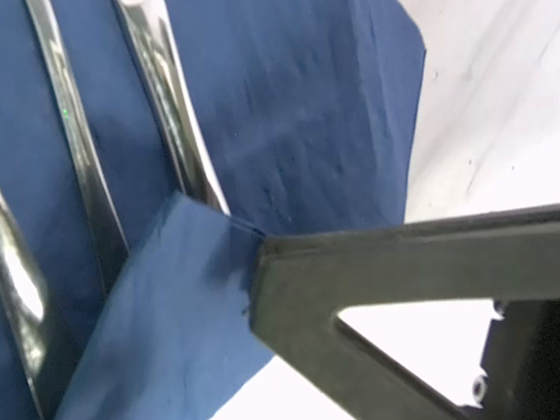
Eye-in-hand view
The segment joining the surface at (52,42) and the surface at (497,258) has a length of 0.089 meters.
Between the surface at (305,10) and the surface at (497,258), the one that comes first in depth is the surface at (497,258).
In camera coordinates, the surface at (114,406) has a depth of 0.109 meters.
